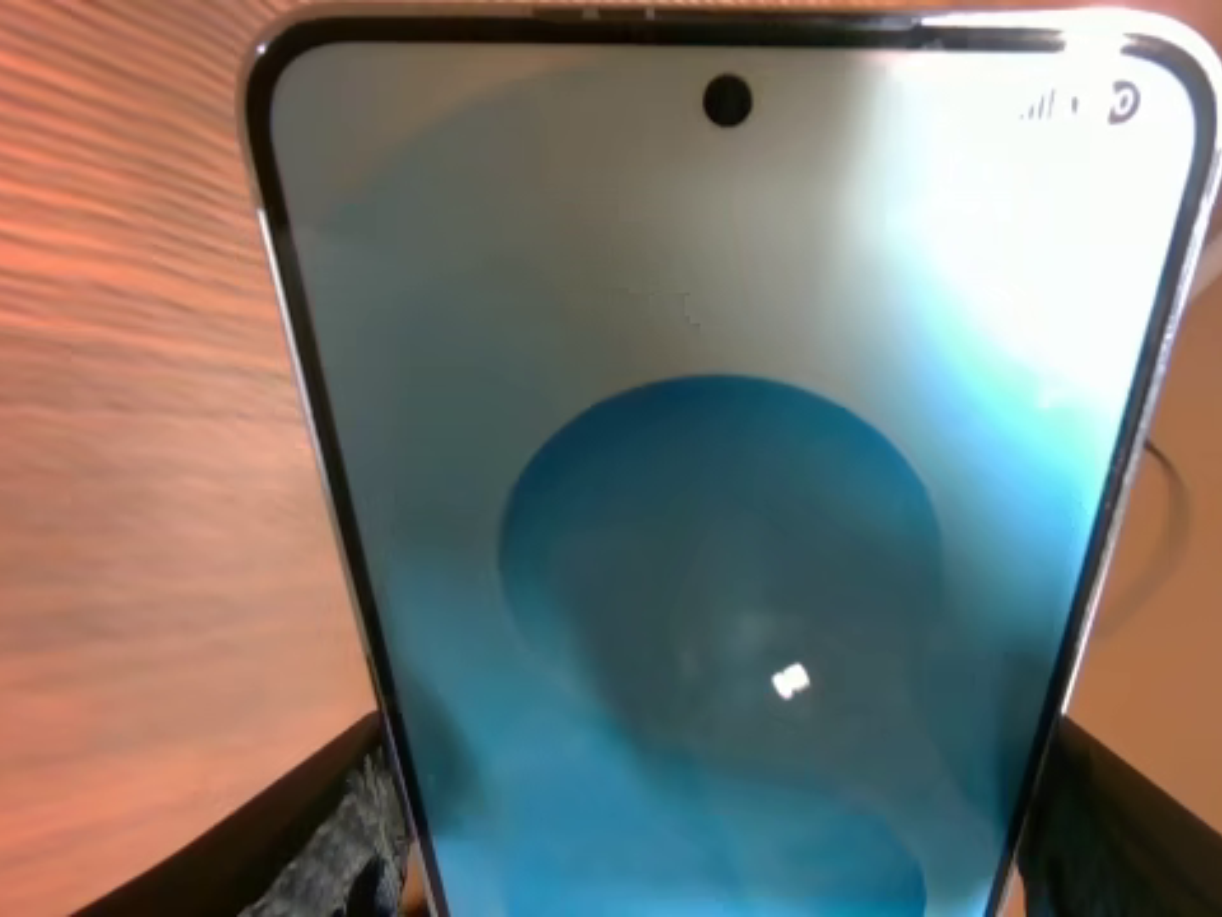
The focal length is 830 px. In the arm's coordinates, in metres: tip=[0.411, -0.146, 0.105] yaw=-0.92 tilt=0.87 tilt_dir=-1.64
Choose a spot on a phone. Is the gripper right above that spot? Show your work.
Phone: pixel (731, 271)
Going straight down, the gripper lands at: (716, 753)
Offset right in the picture ≈ 0.015 m
Offset up in the picture ≈ 0.053 m
Picture right, in the arm's axes = (cos(yaw), sin(yaw)) = (cos(-0.92), sin(-0.92)) = (0.606, -0.796)
Picture up, in the arm's axes = (-sin(yaw), cos(yaw)) = (0.796, 0.606)
Move = offset right × picture right + offset up × picture up = 0.015 × (0.606, -0.796) + 0.053 × (0.796, 0.606) = (0.051, 0.020) m
Goal = tip + move = (0.411, -0.146) + (0.051, 0.020) = (0.462, -0.126) m
Length of the move = √(0.051² + 0.020²) = 0.055 m
Lined up (within 0.02 m)? 0.055 ≥ 0.02, so no
